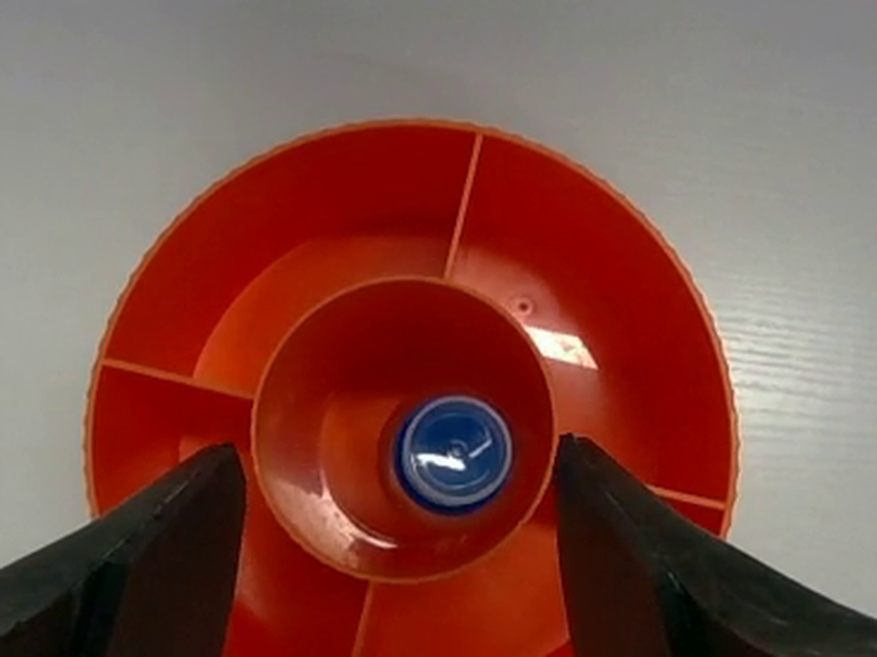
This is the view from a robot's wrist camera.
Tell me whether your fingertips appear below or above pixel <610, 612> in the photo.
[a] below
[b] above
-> [b]
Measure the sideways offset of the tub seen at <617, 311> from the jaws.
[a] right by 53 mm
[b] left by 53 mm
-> [a]
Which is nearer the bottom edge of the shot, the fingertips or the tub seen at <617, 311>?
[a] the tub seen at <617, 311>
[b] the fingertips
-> [b]
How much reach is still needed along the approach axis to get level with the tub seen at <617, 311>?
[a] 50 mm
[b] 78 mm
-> [b]
